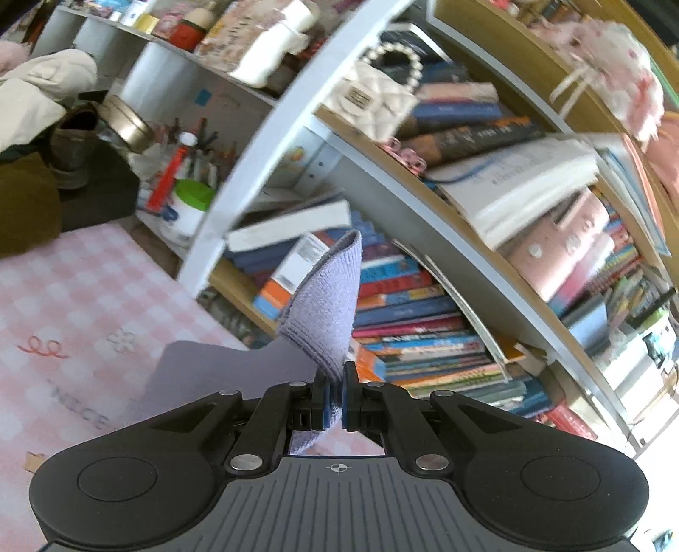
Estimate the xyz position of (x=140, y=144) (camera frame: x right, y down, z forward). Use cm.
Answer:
(-37.8, -28.0, 46.3)

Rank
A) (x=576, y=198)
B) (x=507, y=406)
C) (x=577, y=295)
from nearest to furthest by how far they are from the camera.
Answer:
(x=576, y=198)
(x=577, y=295)
(x=507, y=406)

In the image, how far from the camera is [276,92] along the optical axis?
0.394 m

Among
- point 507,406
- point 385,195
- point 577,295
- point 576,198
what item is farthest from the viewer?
point 385,195

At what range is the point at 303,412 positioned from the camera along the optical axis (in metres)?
0.094

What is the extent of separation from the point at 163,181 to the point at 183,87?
0.376 m

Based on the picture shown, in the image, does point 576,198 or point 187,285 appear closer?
point 576,198

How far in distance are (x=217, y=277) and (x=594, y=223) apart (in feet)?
1.812

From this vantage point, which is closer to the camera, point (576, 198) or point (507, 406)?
point (576, 198)

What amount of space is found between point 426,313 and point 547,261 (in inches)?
8.03

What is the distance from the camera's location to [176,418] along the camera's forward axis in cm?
7.4

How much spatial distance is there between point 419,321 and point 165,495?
1.540ft

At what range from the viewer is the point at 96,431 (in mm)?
206

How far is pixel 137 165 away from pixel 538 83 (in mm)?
706

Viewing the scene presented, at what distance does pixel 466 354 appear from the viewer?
1.669 feet

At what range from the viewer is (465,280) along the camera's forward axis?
2.033 ft

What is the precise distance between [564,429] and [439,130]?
0.640m

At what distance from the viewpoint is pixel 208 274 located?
451 mm

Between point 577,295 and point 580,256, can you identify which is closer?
point 580,256

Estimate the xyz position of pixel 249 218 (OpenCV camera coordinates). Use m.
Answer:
(-0.132, -0.107, 0.438)

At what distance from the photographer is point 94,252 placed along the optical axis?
358 millimetres

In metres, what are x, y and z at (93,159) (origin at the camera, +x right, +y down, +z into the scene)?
(-0.410, -0.221, 0.371)

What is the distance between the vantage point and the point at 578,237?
1.074 feet
